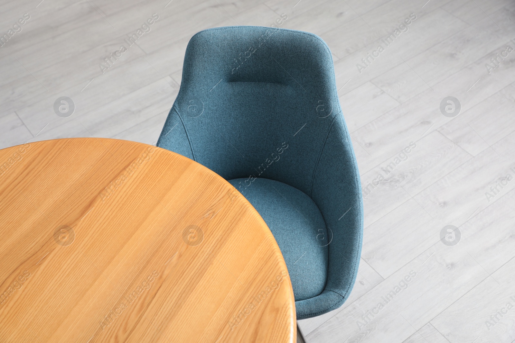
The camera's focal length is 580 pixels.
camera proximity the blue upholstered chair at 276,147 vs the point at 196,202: point at 196,202
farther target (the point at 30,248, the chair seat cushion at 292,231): chair seat cushion at 292,231
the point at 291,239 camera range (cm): 159
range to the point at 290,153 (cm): 168
